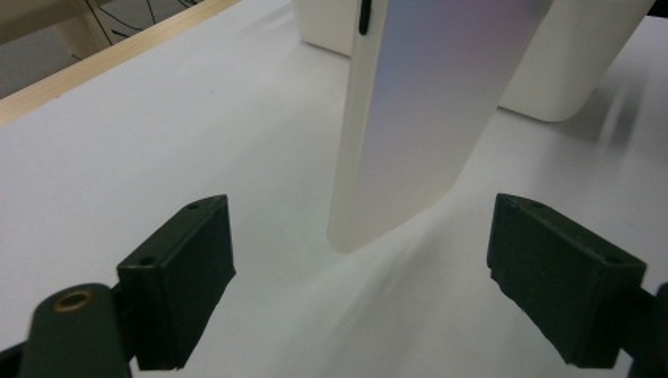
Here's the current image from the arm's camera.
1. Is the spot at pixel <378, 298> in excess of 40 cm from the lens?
no
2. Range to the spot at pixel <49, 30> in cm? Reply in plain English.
Depth: 187.8 cm.
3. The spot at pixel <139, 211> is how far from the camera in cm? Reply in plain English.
Roughly 22.7 cm.
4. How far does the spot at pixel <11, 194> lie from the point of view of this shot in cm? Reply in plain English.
About 24.3 cm from the camera.
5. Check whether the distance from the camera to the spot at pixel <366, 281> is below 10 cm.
no
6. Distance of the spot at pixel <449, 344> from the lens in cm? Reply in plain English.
Close to 16.5 cm.
